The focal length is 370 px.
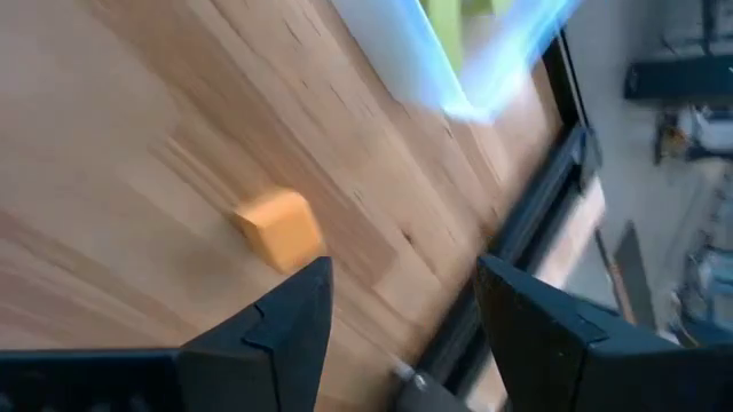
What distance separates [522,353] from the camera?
79 mm

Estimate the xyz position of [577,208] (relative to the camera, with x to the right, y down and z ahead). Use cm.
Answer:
(25.6, 0.2, 46.5)

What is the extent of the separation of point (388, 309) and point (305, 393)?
221mm

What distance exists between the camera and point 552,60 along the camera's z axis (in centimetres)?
36.0

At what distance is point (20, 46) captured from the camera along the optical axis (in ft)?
0.461

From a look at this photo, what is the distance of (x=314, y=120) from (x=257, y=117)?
0.117ft

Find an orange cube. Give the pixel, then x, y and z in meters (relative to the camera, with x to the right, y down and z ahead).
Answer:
[278,229], at (-0.048, 0.011, 0.188)

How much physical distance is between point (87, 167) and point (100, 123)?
0.066 feet

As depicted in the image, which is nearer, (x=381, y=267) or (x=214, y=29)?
(x=214, y=29)

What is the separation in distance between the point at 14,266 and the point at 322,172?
0.149m

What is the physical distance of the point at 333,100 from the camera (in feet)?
0.752

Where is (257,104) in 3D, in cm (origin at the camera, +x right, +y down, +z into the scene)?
(-6.3, -5.6, 20.1)

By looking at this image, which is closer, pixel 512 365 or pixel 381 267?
pixel 512 365

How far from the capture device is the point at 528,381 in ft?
0.255

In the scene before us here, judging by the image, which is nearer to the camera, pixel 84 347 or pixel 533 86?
pixel 84 347

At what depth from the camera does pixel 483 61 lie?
0.263m

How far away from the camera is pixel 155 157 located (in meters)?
0.175

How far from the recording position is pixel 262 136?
20.6 cm
